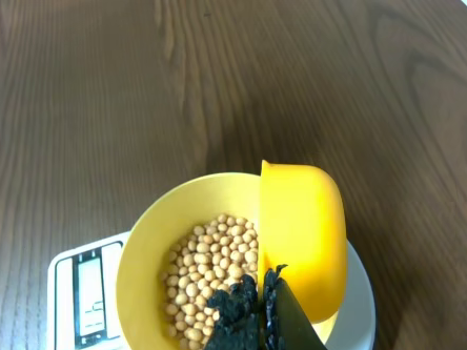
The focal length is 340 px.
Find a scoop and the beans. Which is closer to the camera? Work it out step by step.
Scoop: pixel (306, 231), depth: about 11.9 cm
Beans: pixel (206, 267), depth: about 21.6 cm
Compare the depths: 11.9 < 21.6
Closer: scoop
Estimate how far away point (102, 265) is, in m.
0.250
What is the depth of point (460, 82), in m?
0.340
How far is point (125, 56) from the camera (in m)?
0.385
